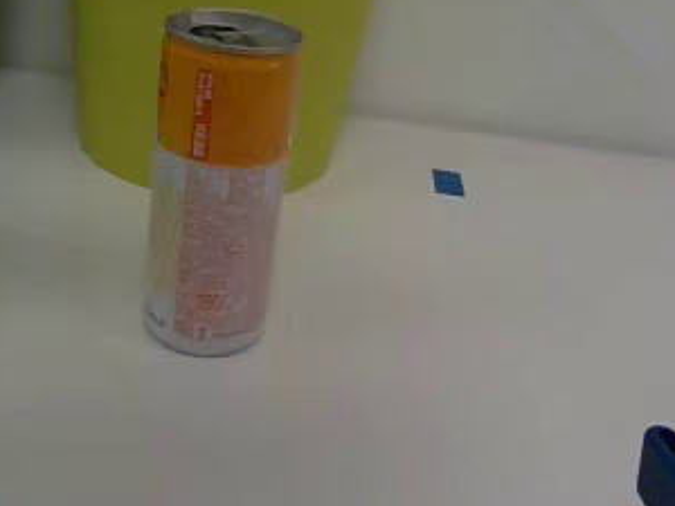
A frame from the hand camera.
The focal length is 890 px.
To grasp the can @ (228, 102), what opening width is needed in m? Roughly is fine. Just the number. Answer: 0.05
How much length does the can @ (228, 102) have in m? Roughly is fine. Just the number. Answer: 0.14
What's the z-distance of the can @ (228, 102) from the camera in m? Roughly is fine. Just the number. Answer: 0.31
